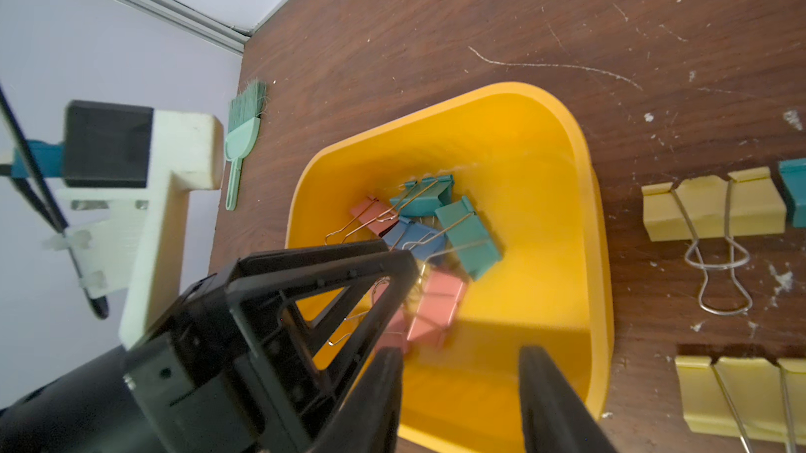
Query: If someone behind the camera can't find the teal binder clip seen at (478, 252), should I say check to the right or left of the yellow clip seen at (758, 209)? Return JSON.
Result: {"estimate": "left"}
Query: Which image direction, left or right, takes a centred tool away from the yellow clip seen at (758, 209)? Return JSON.
Result: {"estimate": "left"}
Query: If an ultrasonic sensor beside the lens pinged both, which echo would return last: the yellow clip seen at (758, 209) or the teal binder clip seen at (478, 252)? Return JSON.
Result: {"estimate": "the teal binder clip"}
